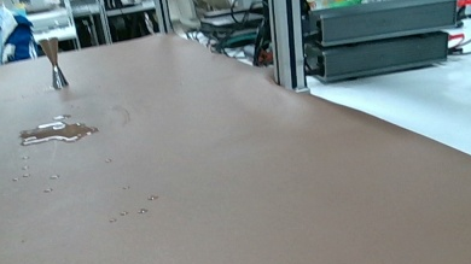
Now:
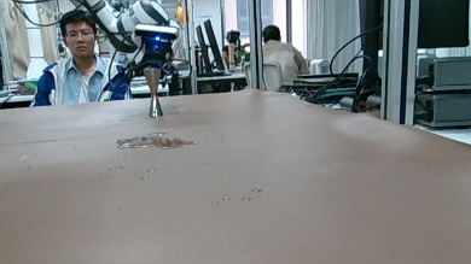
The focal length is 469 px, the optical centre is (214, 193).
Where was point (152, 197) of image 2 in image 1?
[55, 218]
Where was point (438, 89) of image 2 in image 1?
[327, 45]
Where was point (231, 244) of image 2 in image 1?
out of view
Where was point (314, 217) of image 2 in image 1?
[201, 231]
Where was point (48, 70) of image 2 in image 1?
out of view
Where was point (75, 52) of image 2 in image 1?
out of view
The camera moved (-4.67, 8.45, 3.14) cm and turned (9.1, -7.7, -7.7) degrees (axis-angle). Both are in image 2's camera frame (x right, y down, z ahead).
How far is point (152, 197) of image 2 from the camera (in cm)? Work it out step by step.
Same point in image 1: (55, 218)
Lens distortion: small
With the camera's turn undone = (55, 218) rotated by (-9.1, 7.7, 7.7) degrees = (114, 274)
Disparity in y = 274 − 197 = 77 px
Pixels from centre = 274 − 193 = 81 px
Depth = (focal length × move down − pixels from centre × move ahead) / disparity = (469 × 8.45 − 81 × 3.14) / 77 = (3963.05 − 254.34) / 77 = 3708.71 / 77 = 48.2 cm
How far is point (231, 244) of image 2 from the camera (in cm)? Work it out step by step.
Same point in image 1: out of view, so can't triangulate
Depth ≈ 34.3 cm
